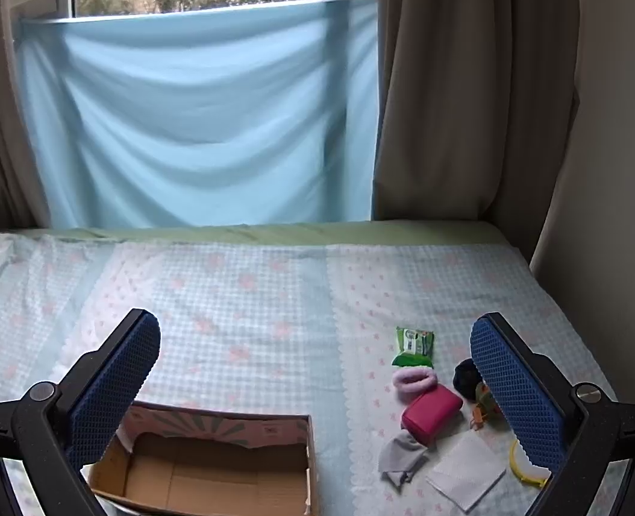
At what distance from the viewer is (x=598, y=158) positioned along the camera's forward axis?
2.416 ft

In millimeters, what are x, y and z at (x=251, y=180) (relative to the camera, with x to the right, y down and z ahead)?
(-221, -256, 1208)

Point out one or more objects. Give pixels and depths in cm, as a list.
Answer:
- empty cardboard box (221, 472): 52.2 cm

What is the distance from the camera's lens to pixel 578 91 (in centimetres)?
76.6

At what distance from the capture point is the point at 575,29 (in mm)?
673

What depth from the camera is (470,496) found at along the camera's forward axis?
476 mm

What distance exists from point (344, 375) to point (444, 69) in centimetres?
75.4

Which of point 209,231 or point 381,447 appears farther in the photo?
point 209,231

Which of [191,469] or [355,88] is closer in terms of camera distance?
[191,469]

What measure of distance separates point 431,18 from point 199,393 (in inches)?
38.32

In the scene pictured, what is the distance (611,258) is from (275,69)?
1.08 meters

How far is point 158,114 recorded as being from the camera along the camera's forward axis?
104.0 centimetres

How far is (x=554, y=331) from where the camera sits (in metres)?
0.73

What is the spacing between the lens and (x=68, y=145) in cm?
108.6

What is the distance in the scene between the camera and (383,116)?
923 millimetres

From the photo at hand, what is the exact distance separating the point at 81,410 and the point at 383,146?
98.7 centimetres

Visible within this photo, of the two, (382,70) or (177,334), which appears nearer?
(177,334)

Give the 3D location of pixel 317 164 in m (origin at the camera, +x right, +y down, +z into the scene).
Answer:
(0.001, -0.306, 1.198)
